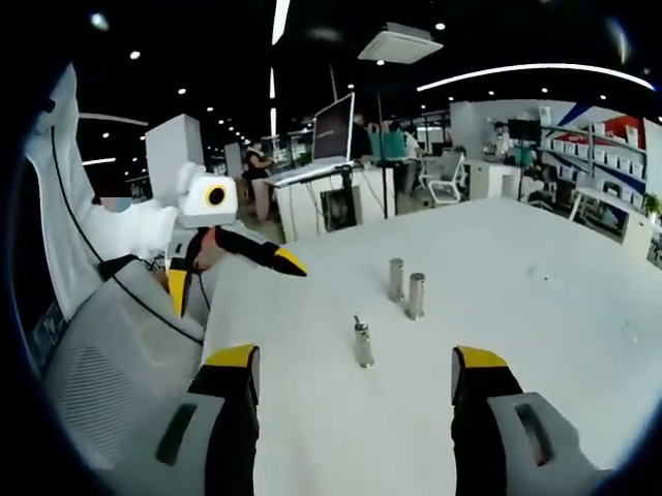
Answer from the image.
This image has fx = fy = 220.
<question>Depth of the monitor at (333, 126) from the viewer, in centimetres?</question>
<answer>71.5 centimetres</answer>
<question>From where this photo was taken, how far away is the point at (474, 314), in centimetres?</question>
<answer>26.5 centimetres</answer>
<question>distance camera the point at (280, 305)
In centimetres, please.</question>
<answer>34.4 centimetres</answer>
